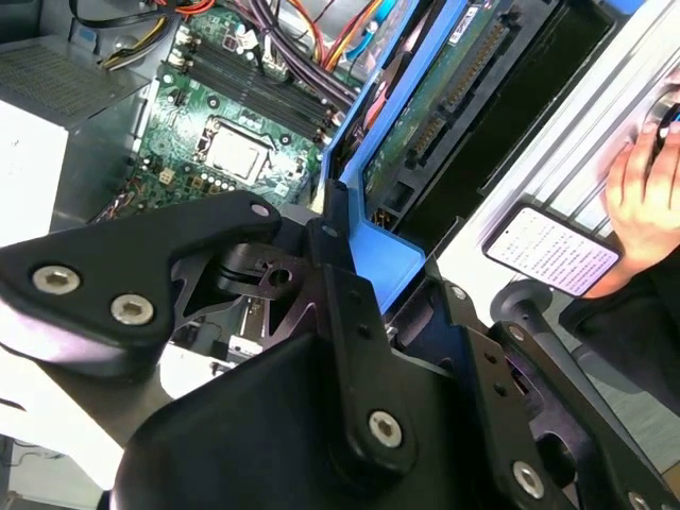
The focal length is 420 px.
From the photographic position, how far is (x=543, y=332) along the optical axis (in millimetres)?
503

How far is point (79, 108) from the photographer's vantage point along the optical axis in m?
0.290

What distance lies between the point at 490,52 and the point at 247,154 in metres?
0.331

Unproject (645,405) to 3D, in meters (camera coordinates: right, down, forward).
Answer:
(1.488, 0.743, 2.020)

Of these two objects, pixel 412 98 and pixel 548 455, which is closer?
pixel 548 455

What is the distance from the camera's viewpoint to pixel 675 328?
535 millimetres

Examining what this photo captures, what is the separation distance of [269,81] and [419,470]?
0.371m

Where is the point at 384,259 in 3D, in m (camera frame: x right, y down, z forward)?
(0.014, 0.002, 0.130)

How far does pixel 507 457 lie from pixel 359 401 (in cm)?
2.8

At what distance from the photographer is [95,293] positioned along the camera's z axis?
0.066 m

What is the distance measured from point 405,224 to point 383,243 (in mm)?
14

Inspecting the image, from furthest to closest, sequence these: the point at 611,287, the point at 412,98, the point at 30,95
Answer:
the point at 611,287 → the point at 30,95 → the point at 412,98

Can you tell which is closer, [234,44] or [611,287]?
[234,44]

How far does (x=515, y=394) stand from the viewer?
88 mm

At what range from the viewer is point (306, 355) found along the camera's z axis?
8.0cm

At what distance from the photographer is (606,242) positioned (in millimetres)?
500

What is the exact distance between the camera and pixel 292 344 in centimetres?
8.2

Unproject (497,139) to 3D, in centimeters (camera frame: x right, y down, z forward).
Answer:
(4.7, -3.3, 12.3)

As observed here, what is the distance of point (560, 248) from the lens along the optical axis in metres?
0.496

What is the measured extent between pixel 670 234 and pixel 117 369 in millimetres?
536

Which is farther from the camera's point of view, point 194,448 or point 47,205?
point 47,205

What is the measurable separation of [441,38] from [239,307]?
36.0 cm

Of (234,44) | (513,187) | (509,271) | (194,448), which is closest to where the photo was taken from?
(194,448)
